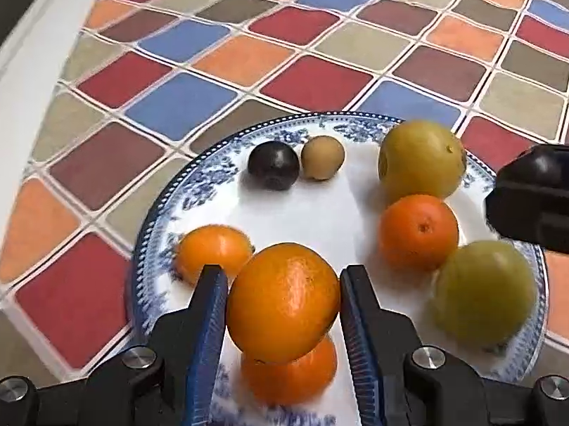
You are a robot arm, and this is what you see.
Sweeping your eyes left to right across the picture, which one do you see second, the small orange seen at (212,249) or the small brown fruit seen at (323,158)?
The small brown fruit
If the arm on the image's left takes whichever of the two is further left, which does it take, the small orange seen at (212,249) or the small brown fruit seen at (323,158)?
The small orange
